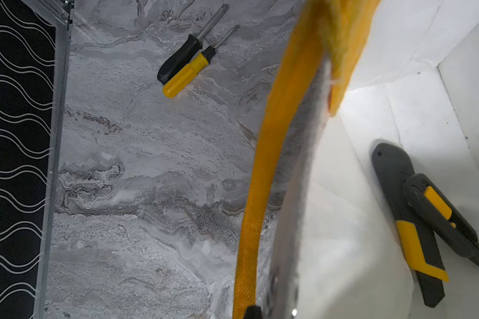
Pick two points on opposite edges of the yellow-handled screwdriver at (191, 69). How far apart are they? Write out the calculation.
True span ≈ 14.0 cm
Opposite edges: (165, 95), (238, 25)
Span in the image = √((238 − 165)² + (95 − 25)²) = 101 px
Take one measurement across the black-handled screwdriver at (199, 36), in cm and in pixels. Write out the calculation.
True span ≈ 14.6 cm
Opposite edges: (160, 81), (228, 4)
Span in the image = √((228 − 160)² + (81 − 4)²) = 103 px
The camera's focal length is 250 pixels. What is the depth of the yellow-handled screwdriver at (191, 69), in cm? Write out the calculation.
Depth = focal length × true span / span in the image = 250 × 14.0 / 101 = 34.7 cm
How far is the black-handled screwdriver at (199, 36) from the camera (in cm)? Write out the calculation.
Depth = focal length × true span / span in the image = 250 × 14.6 / 103 = 35.4 cm
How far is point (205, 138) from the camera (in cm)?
33.6
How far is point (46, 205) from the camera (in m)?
0.375
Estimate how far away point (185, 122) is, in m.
0.346
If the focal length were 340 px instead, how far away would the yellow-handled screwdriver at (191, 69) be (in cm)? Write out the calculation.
Depth = focal length × true span / span in the image = 340 × 14.0 / 101 = 47.1 cm
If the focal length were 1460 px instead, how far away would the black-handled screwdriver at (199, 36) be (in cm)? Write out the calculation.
Depth = focal length × true span / span in the image = 1460 × 14.6 / 103 = 207.0 cm
